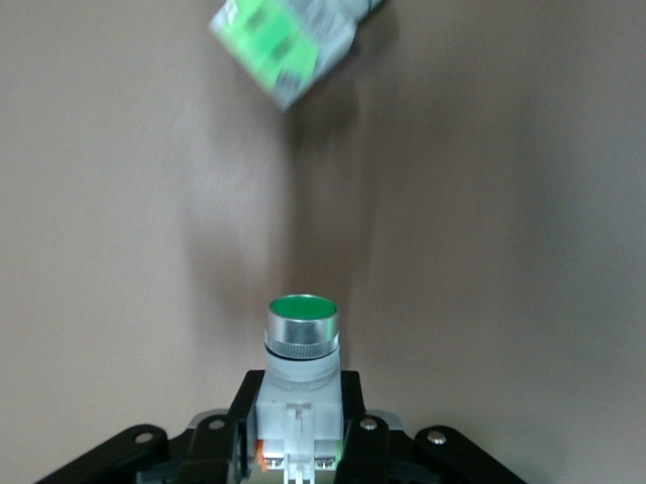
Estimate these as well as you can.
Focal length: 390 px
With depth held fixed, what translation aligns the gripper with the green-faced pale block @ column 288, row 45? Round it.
Jog 0cm to the left and 13cm up.
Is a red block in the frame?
No
